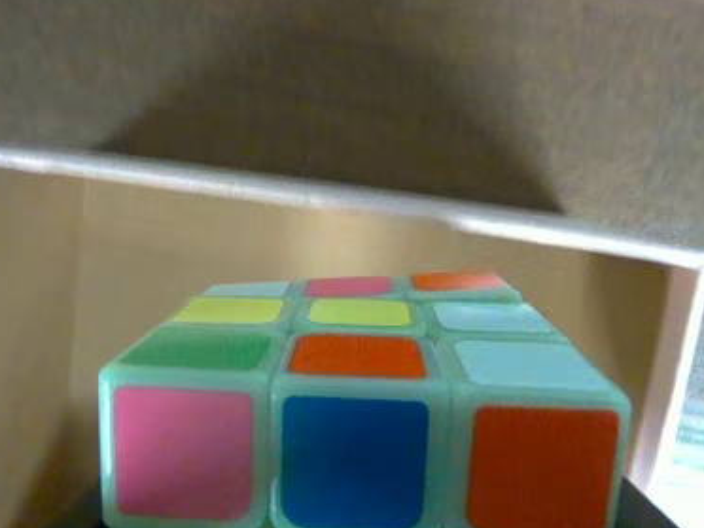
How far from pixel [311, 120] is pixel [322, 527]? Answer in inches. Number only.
7.1
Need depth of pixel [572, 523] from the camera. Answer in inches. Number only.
2.7
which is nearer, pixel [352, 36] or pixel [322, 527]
pixel [322, 527]
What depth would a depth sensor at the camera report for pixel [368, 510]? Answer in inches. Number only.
2.6
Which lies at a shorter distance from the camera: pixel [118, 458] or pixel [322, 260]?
pixel [118, 458]
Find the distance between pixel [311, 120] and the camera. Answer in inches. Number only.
9.0
